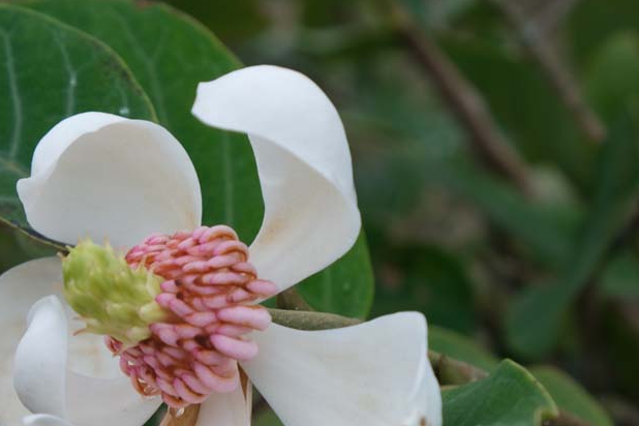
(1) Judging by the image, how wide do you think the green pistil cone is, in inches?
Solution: 0.6
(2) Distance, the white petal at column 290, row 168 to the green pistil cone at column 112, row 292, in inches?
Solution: 1.6
